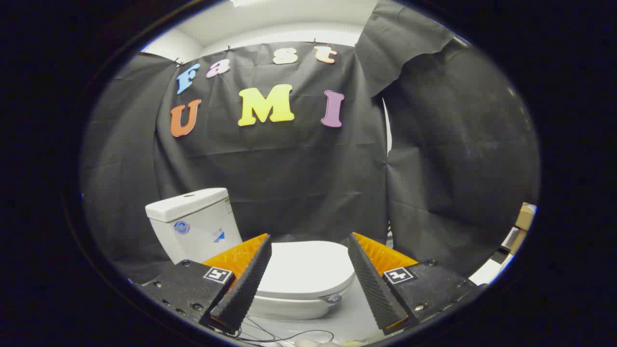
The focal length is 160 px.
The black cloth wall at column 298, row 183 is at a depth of 111.5 centimetres.
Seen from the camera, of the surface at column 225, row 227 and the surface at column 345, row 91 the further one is the surface at column 345, row 91.
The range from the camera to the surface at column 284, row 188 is 110.4 centimetres.
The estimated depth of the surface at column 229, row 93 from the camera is 91.9 centimetres.
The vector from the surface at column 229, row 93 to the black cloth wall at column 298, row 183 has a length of 100.0 centimetres.
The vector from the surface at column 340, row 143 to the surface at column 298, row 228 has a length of 81.5 centimetres.
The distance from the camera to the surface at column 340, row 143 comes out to 111.7 centimetres.
